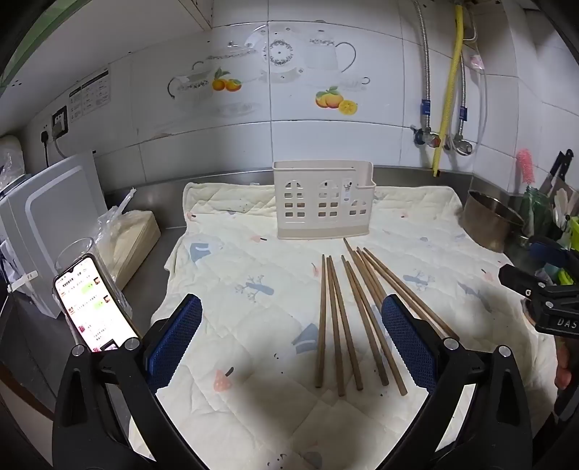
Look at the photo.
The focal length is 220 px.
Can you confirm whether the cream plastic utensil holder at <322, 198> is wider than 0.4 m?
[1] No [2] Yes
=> [1] No
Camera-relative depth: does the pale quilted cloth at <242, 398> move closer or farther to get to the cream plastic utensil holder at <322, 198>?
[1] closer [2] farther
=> [2] farther
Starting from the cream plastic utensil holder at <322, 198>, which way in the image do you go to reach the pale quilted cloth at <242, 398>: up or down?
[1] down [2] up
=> [1] down
